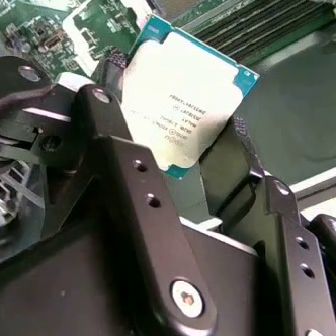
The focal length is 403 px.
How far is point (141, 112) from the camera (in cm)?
14.4
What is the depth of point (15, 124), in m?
0.105
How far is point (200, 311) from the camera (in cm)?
6.4
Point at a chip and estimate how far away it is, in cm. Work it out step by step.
Pixel: (188, 95)
Endpoints: (123, 71), (222, 129)
Apparent size = √((222 - 123)² + (129 - 71)²) = 115 px
Physical size ≈ 4.2 cm
Depth = focal length · physical size / apparent size = 403 · 4.2 / 115 = 14.7 cm
